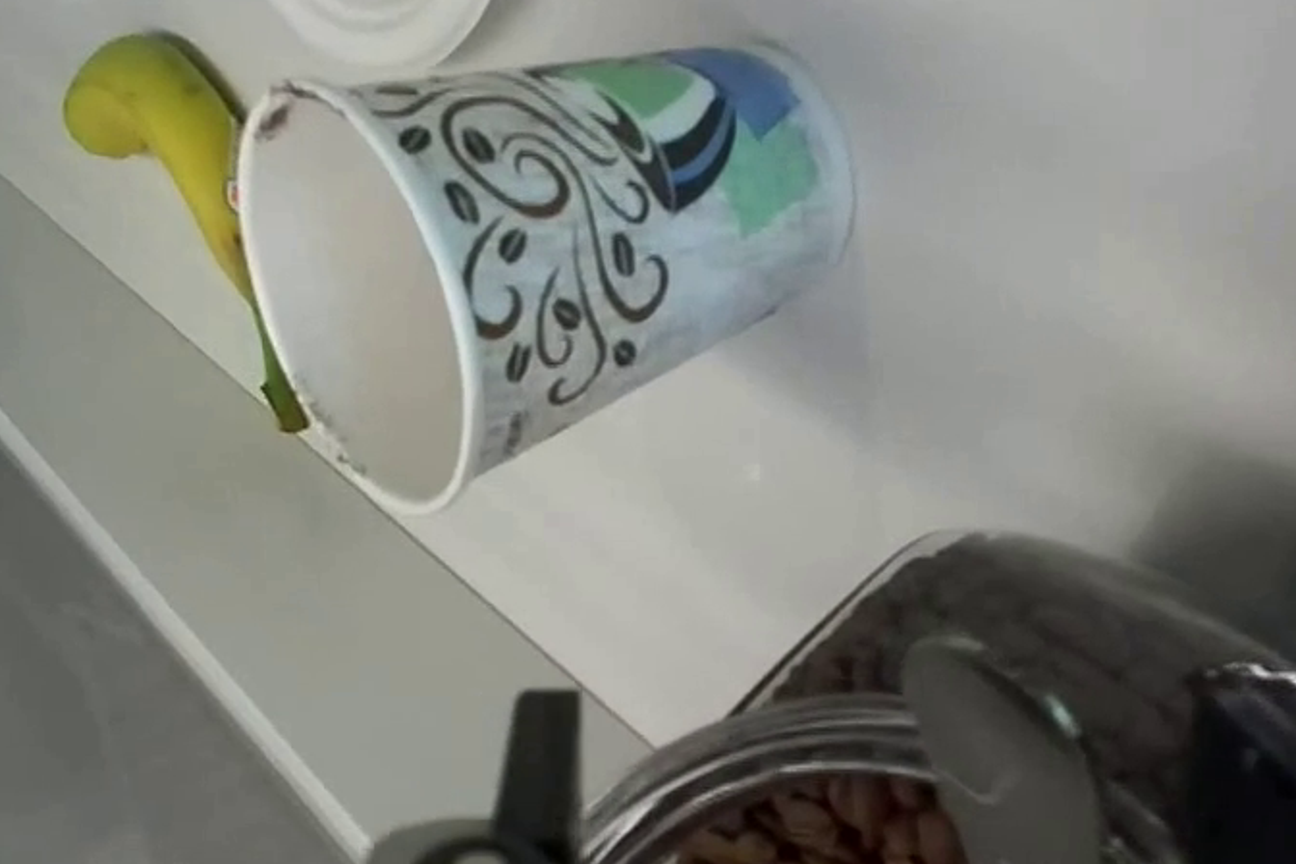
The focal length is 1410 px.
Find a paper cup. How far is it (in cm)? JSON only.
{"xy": [523, 226], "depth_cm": 25.6}
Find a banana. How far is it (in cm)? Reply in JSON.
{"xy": [147, 105], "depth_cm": 54.7}
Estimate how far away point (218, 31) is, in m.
0.539
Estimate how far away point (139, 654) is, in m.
0.528
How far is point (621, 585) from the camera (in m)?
0.459
